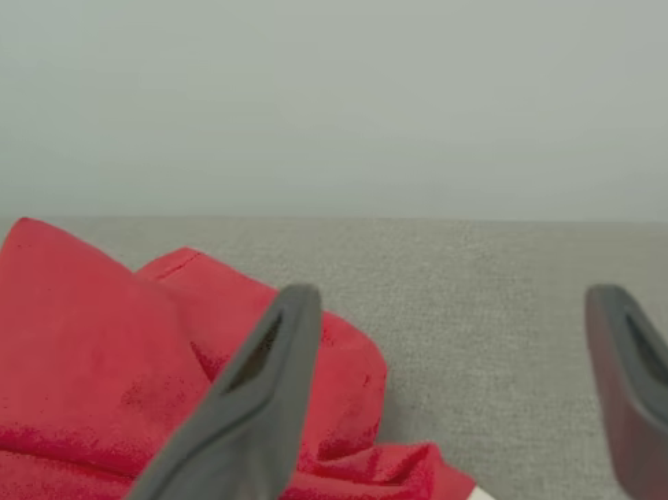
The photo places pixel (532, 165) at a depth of 54.7 centimeters.
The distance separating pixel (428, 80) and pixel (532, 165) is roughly 11.1 centimeters.
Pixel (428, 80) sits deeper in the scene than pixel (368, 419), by 29.3 centimeters.
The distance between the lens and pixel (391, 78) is 54.9 centimeters.
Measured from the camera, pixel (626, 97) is 49.8 centimeters away.
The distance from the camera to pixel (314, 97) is 57.7 centimeters.
